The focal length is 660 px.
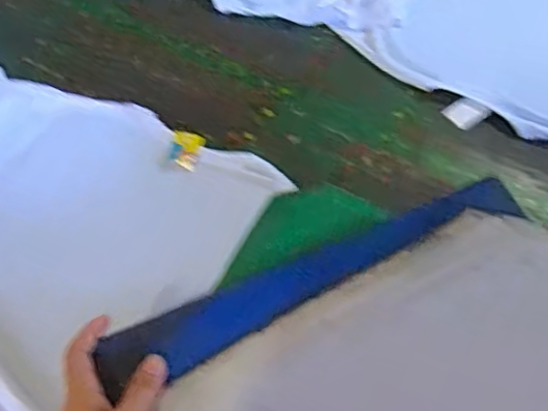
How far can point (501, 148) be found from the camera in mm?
977

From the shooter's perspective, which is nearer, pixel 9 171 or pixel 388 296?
pixel 388 296

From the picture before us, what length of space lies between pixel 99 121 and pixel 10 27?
11.93 inches

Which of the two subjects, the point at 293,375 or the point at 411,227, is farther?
the point at 411,227

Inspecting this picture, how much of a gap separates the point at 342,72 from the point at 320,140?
15.1 cm

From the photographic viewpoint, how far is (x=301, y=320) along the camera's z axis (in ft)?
1.79

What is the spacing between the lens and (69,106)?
0.91m

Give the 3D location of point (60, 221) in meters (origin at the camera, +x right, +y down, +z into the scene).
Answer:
(-0.263, 0.018, 0.809)

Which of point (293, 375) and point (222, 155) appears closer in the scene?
point (293, 375)

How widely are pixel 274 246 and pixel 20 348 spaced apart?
32.1 cm

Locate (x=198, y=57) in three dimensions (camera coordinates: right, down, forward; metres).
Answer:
(-0.122, -0.239, 1.045)

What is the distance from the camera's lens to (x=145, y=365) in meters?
0.52

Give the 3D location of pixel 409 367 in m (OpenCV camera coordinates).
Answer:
(0.105, 0.124, 0.517)

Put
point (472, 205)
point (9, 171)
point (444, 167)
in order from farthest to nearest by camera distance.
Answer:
point (444, 167), point (9, 171), point (472, 205)

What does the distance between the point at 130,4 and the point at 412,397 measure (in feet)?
2.75

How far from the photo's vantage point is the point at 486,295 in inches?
20.79

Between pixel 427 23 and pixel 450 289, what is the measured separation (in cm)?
69.1

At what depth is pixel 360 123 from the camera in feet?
3.20

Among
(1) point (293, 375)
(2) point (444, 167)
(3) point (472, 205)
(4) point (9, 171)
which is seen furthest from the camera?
(2) point (444, 167)

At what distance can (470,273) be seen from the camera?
53.8 cm

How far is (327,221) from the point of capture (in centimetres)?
62.0

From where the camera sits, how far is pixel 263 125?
0.97 meters

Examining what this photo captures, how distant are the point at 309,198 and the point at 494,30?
655 millimetres
